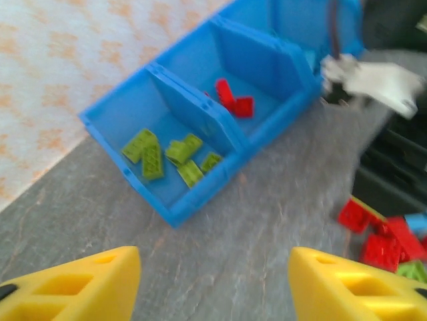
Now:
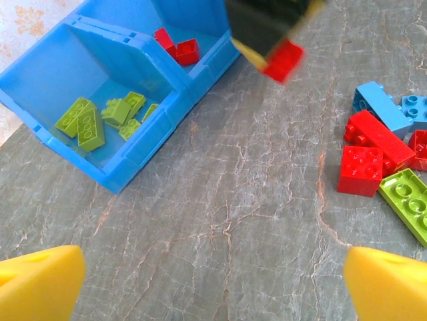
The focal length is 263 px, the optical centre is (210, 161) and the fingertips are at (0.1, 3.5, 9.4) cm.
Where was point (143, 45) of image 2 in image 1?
[219, 116]
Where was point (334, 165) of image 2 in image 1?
[358, 243]
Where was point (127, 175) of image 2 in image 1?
[186, 216]
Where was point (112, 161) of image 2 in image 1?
[178, 204]
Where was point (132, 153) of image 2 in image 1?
[195, 200]
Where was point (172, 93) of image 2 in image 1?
[232, 153]
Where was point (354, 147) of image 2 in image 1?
[378, 236]
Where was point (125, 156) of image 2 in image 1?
[189, 201]
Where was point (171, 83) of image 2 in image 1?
[234, 147]
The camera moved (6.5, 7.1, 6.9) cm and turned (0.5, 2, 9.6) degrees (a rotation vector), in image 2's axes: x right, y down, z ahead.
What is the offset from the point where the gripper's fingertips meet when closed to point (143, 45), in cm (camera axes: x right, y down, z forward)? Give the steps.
In image 1: (219, 116)
Lens distortion: small
Without the rotation = (219, 116) rotated by (-0.5, -2, -9.6) degrees = (202, 118)
Parallax in y = 118 − 45 = 73 px
Pixels from centre = 118 − 161 = -43 px
Depth = (focal length × move down − pixels from centre × move ahead) ÷ parallax = (263 × 7.1 − (-43) × 6.9) ÷ 73 = (1867.3 − (-296.7)) ÷ 73 = 2164 ÷ 73 = 29.6 cm
Right of the camera = (x − centre x) × depth ÷ focal length = (143 − 210) × 29.6 ÷ 263 = -7.5 cm
Down from the camera = (y − centre y) × depth ÷ focal length = (45 − 161) × 29.6 ÷ 263 = -13.1 cm
Offset = (right, down, depth) − fingertips = (-7.5, -13.1, 29.6) − (0.1, 3.5, 9.4) = (-7.6, -16.6, 20.2) cm
Is that point where the fingertips would close? no
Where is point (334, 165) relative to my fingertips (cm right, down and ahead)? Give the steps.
In image 1: (358, 243)
Lens distortion: small
Without the rotation = (358, 243) rotated by (-0.5, -2, -9.6) degrees = (358, 219)
Parallax in y = 219 − 165 = 54 px
Pixels from centre = 219 − 161 = 58 px
Depth = (focal length × move down − pixels from centre × move ahead) ÷ parallax = (263 × 7.1 − 58 × 6.9) ÷ 54 = (1867.3 − 400.2) ÷ 54 = 1467.1 ÷ 54 = 27.2 cm
Right of the camera = (x − centre x) × depth ÷ focal length = (334 − 210) × 27.2 ÷ 263 = 12.8 cm
Down from the camera = (y − centre y) × depth ÷ focal length = (165 − 161) × 27.2 ÷ 263 = 0.4 cm
Offset = (right, down, depth) − fingertips = (12.8, 0.4, 27.2) − (0.1, 3.5, 9.4) = (12.7, -3.1, 17.8) cm
Is that point where the fingertips would close? no
